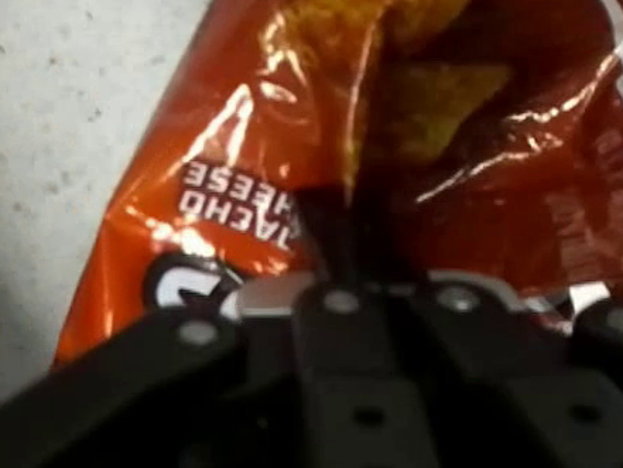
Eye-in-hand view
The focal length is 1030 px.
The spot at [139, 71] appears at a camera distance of 24.5 cm.
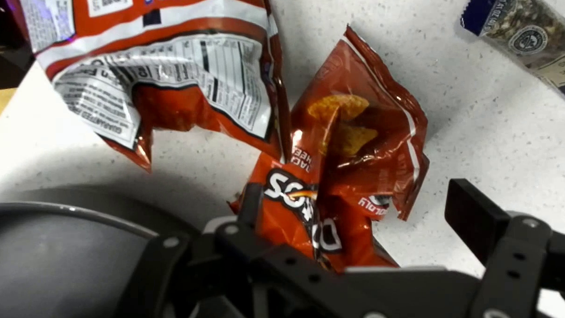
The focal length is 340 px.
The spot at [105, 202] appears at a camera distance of 20.0 cm.
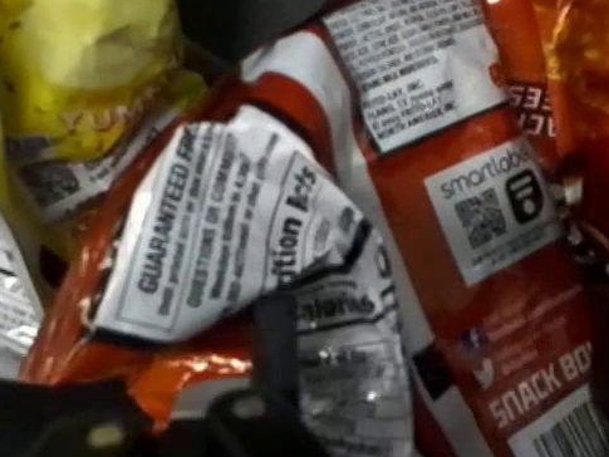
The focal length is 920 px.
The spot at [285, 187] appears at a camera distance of 15.7 cm.
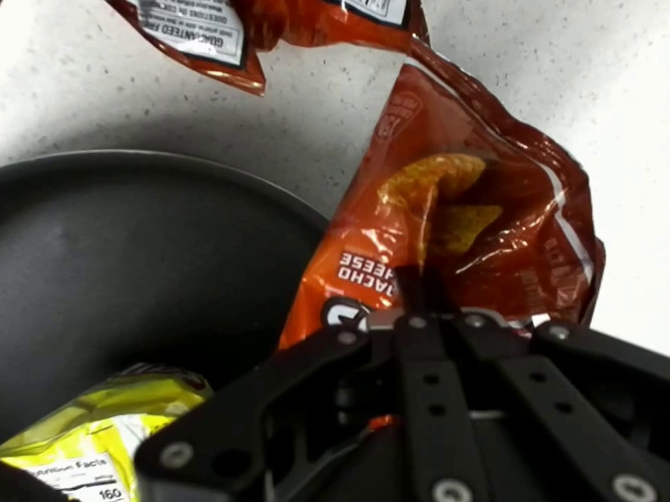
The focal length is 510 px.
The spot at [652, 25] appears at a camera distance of 30.9 cm.
